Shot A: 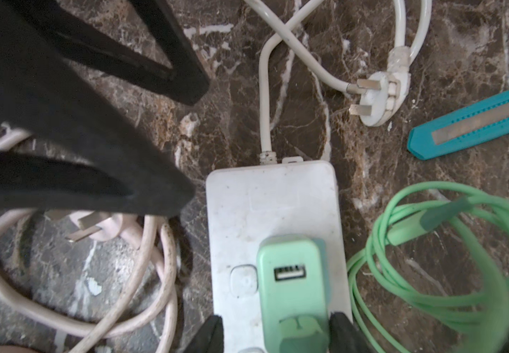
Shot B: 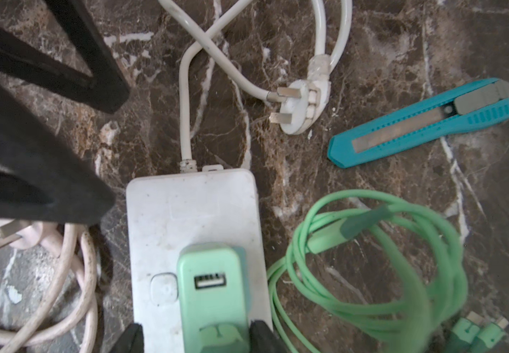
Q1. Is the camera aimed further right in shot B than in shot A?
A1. Yes

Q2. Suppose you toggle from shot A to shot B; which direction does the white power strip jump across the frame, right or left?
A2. Left

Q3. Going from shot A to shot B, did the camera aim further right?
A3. Yes

